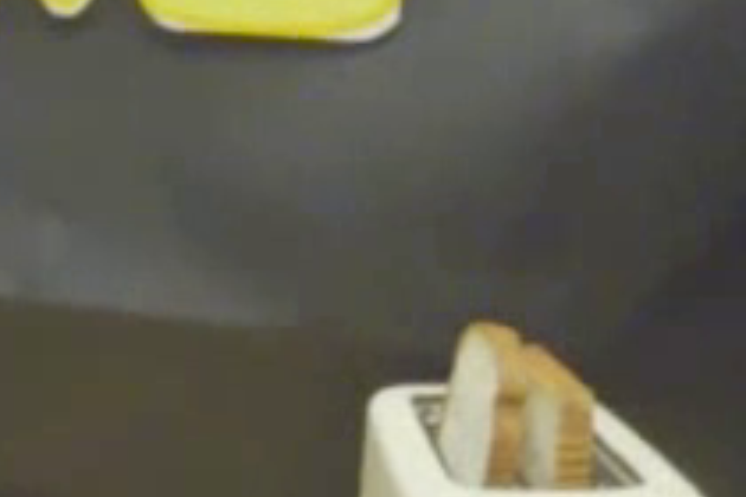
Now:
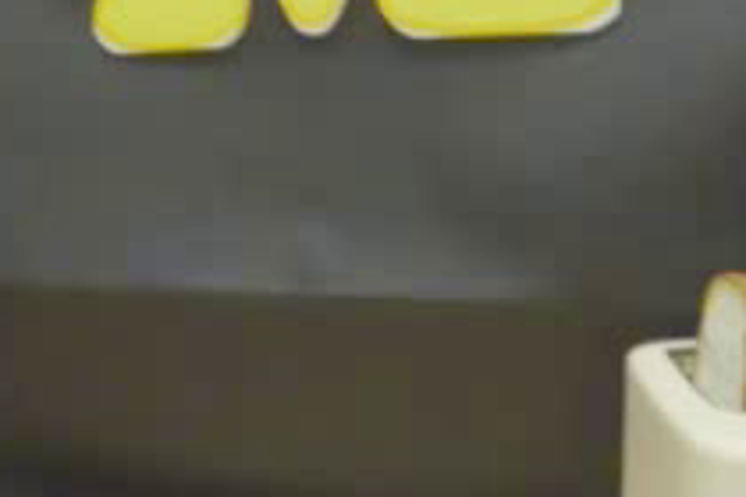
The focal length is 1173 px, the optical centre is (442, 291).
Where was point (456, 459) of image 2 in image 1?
[179, 486]
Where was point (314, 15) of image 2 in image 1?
out of view
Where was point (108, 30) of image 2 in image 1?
out of view
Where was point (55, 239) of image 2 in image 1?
out of view
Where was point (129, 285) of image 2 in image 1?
out of view
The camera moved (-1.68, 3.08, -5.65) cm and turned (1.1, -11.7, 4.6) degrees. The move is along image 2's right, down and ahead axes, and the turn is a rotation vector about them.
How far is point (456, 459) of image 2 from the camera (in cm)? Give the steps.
In image 1: (179, 486)
Lens distortion: too large to triangulate
Depth ≈ 76.4 cm
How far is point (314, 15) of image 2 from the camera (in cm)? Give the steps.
In image 1: out of view, so can't triangulate
Depth ≈ 73.1 cm
